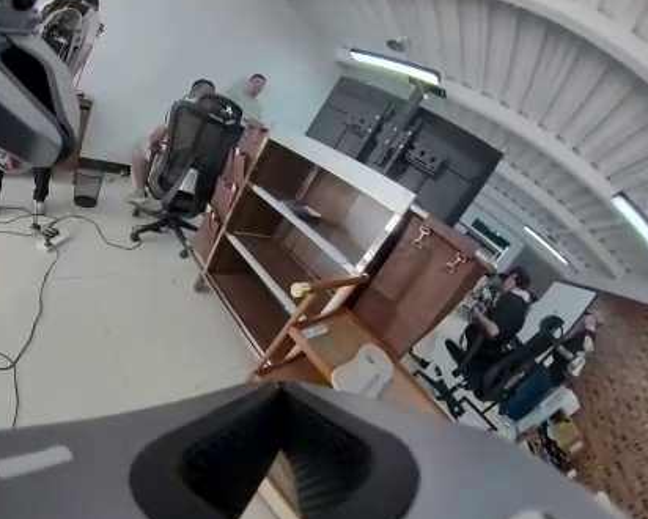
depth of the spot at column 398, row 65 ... 222.2 cm.
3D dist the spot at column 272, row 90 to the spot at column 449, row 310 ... 338.2 cm.
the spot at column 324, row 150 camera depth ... 86.5 cm.
